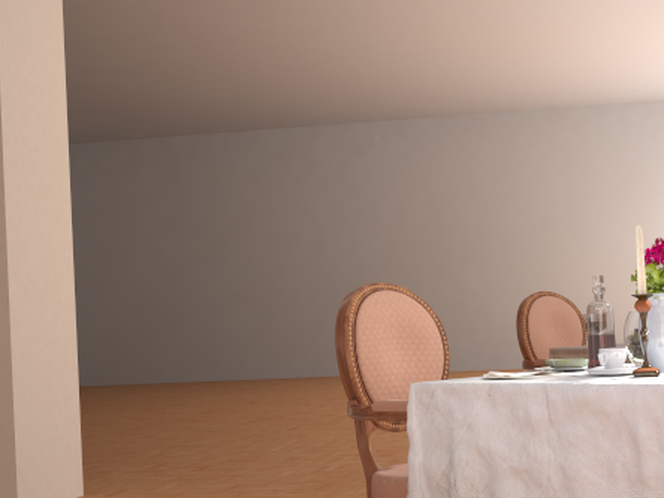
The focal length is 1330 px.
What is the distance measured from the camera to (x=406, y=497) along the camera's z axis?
326 cm

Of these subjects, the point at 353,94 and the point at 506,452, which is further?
the point at 353,94

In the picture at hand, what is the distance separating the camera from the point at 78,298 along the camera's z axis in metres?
22.4

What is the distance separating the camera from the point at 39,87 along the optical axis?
6.82 m

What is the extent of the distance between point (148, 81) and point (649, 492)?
15.2 metres

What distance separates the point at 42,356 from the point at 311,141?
14.9 m

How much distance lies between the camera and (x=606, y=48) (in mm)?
15883

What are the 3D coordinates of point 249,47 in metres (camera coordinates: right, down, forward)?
(-0.92, -2.28, 15.28)

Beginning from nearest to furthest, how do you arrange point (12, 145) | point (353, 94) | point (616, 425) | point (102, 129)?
point (616, 425) < point (12, 145) < point (353, 94) < point (102, 129)

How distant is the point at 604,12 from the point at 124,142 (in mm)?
10426

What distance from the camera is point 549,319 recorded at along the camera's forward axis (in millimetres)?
6145

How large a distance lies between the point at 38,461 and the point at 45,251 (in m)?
1.03

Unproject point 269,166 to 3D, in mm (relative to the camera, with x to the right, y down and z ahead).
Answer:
(-976, -1314, 21579)

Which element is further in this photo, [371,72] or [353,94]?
[353,94]

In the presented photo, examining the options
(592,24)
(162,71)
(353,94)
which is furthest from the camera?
(353,94)

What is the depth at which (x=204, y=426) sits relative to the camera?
37.5 feet

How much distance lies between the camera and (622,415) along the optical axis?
254cm

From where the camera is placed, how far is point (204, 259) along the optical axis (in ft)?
71.6

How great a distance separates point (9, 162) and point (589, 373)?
4.24 meters

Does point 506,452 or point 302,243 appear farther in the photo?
point 302,243

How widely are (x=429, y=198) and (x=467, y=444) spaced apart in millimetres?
18057

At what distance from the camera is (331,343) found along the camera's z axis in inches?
834

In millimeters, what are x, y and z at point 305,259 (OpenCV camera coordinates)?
(-404, 171, 21354)
